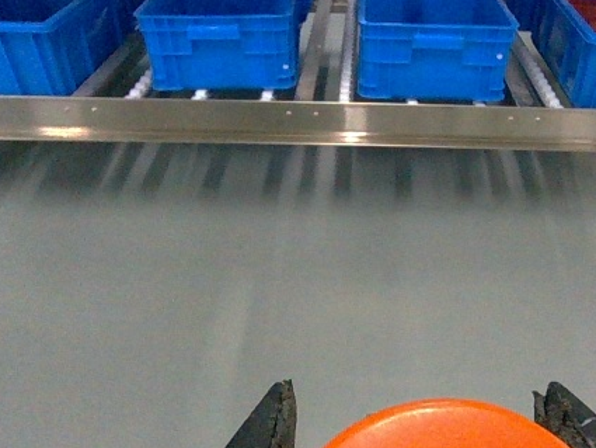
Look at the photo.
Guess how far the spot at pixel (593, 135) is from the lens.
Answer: around 1158 millimetres
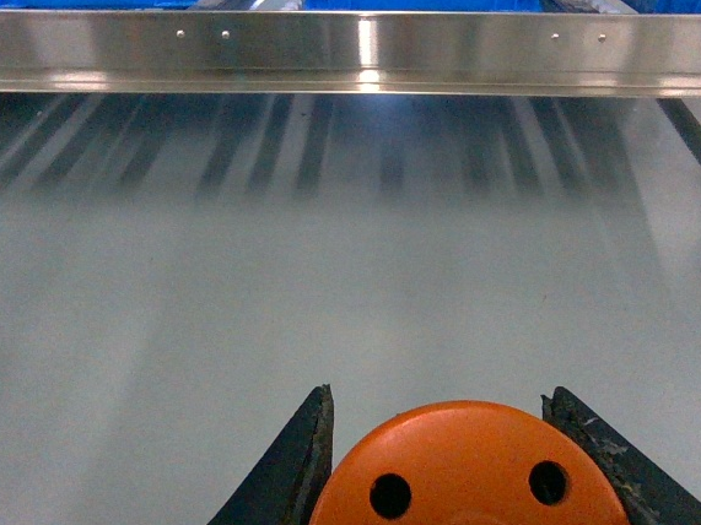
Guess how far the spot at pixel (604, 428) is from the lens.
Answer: around 78 millimetres
